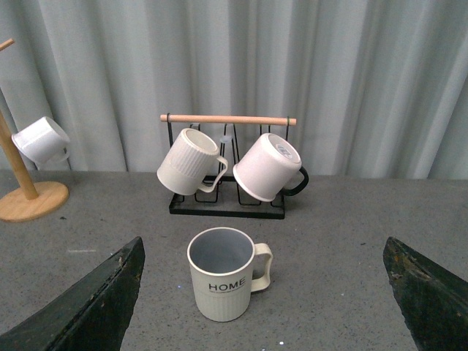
how much further does the gripper need to advance to be level with the ribbed white mug seen at (x=221, y=252)
[a] 5.0 cm
[b] 10.8 cm
[c] 23.2 cm
Answer:
c
In the image from the wrist camera, what shift lines the gripper up on the ribbed white mug seen at (x=221, y=252)?
[a] right by 2.7 cm; down by 23.0 cm
[b] right by 2.7 cm; up by 23.0 cm
[c] left by 2.7 cm; down by 23.0 cm
[d] left by 2.7 cm; up by 23.0 cm
Answer:
c
